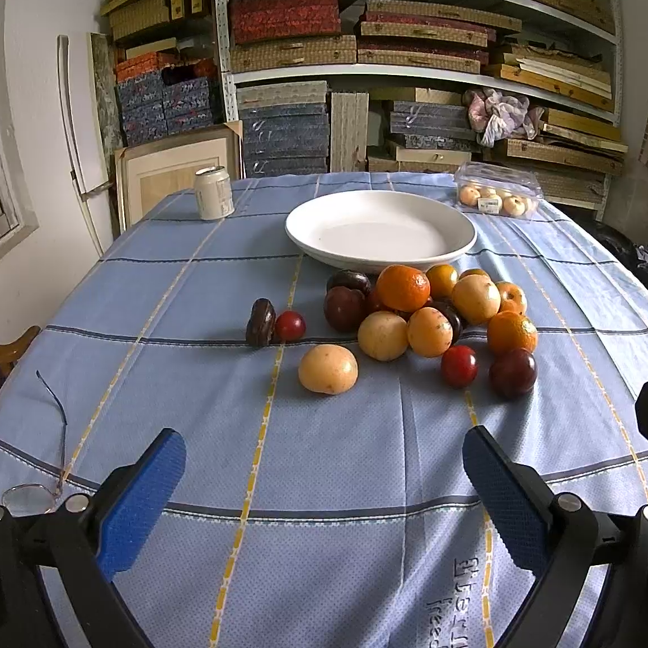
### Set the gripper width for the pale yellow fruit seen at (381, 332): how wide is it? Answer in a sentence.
Width-wise, the pale yellow fruit seen at (381, 332) comes in at 41 mm.

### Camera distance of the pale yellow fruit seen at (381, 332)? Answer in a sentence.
The z-distance from the camera to the pale yellow fruit seen at (381, 332) is 277 mm.

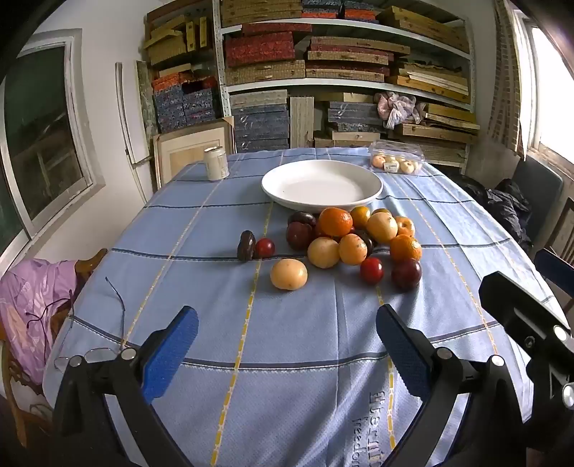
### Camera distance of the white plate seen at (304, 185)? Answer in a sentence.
The z-distance from the camera to the white plate seen at (304, 185) is 487 mm.

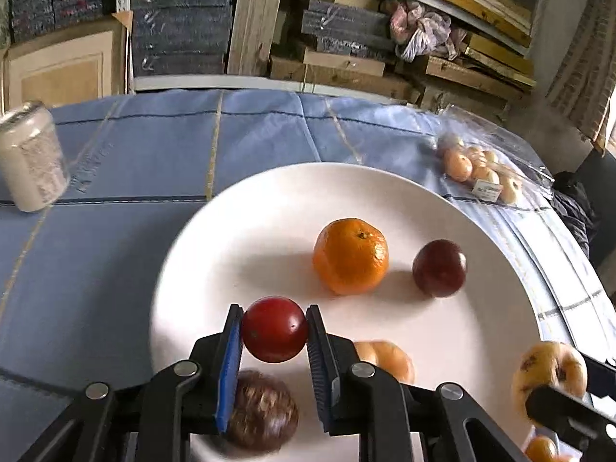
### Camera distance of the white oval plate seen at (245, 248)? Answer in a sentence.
The z-distance from the camera to the white oval plate seen at (245, 248) is 191 mm.

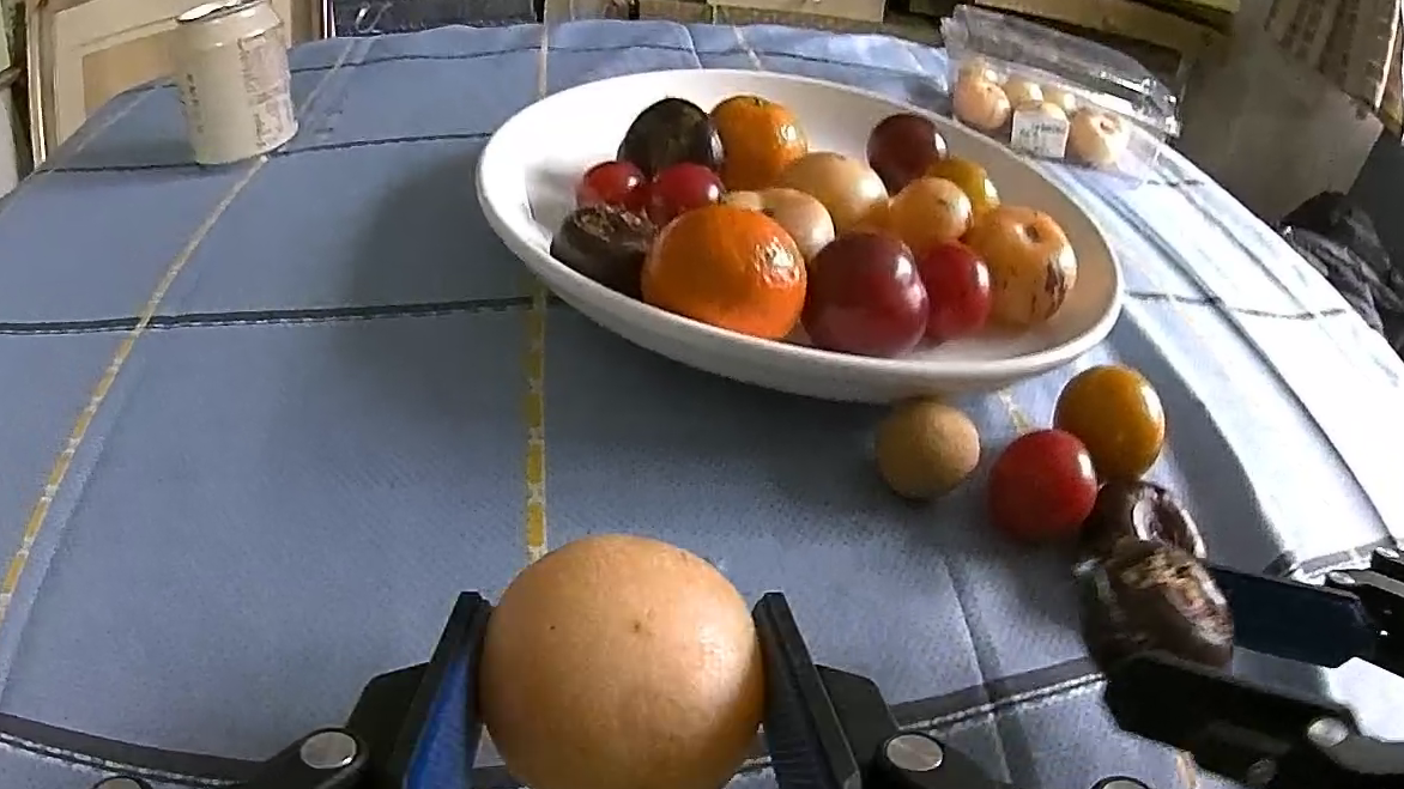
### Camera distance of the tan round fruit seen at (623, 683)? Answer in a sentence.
The z-distance from the camera to the tan round fruit seen at (623, 683) is 93 mm.

